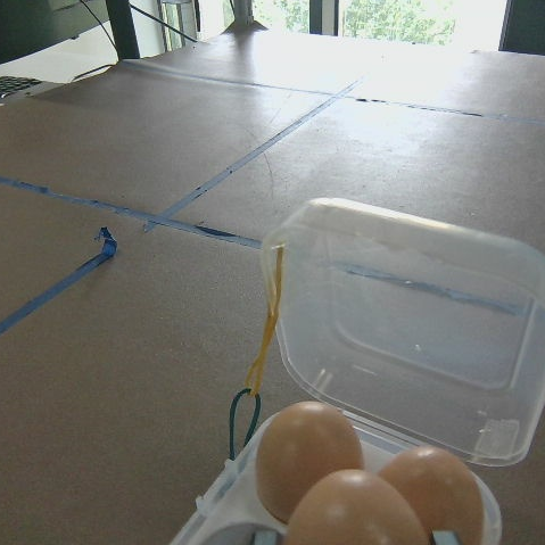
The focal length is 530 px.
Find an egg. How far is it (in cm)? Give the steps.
Position in the image: (311, 442)
Opposite edges: (256, 485), (348, 420)
Size in the image = √((348 - 256)² + (485 - 420)²) = 113 px
Physical size ≈ 4.2 cm
Depth = focal length × physical size / size in the image = 530 × 4.2 / 113 = 19.7 cm
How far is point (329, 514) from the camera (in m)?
0.14
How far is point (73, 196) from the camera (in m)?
0.50
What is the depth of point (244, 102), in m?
0.73
